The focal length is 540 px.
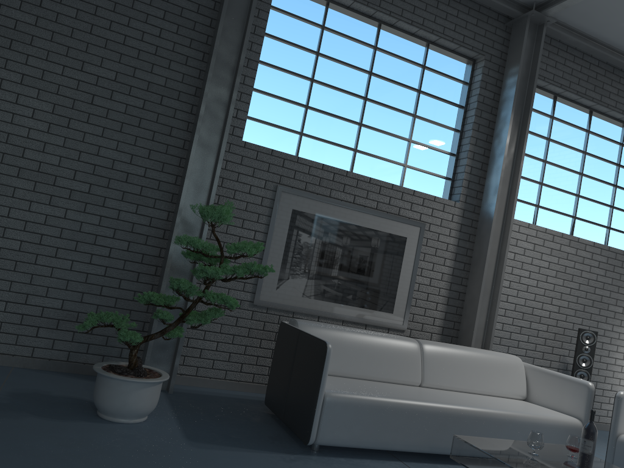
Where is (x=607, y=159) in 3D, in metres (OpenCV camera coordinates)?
(3.41, -0.85, 6.22)

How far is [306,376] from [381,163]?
96.8 inches

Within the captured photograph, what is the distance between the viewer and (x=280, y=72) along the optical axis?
4.73 metres

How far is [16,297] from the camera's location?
3787 millimetres

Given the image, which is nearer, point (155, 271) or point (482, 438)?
point (482, 438)

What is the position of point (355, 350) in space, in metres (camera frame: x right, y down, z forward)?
(0.32, 0.85, 3.92)

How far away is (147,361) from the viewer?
12.6ft

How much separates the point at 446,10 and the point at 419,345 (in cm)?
318

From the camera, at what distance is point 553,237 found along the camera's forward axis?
5674 mm

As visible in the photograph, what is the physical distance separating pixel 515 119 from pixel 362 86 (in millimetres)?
1523

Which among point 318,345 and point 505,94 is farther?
point 505,94

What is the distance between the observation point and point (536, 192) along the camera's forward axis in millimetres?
5840

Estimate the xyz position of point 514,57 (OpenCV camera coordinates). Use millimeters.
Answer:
(1950, -1703, 5217)

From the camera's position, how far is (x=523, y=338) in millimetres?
5519

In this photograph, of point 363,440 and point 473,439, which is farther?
point 363,440

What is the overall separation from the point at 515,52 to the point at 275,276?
317 centimetres

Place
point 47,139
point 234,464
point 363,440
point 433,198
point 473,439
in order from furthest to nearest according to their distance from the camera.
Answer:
point 433,198 → point 47,139 → point 363,440 → point 473,439 → point 234,464

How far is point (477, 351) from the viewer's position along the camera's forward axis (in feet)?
14.5

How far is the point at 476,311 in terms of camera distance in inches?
194

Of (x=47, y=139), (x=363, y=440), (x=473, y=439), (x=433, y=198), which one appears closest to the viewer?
(x=473, y=439)

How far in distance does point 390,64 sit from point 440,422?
10.8ft

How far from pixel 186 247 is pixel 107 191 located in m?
1.30

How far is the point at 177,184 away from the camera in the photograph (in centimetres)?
421
